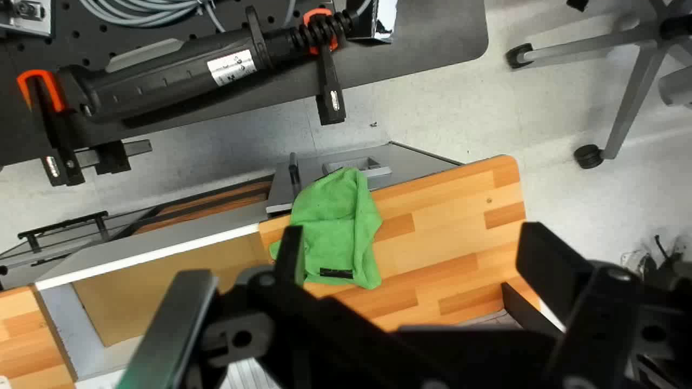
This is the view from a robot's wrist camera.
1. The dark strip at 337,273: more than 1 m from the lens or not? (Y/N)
N
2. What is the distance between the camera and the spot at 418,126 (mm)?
1122 mm
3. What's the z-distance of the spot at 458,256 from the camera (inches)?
23.8 in
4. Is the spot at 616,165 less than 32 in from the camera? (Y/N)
N
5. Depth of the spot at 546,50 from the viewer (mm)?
1036 mm
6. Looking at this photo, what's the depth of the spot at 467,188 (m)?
0.586 m
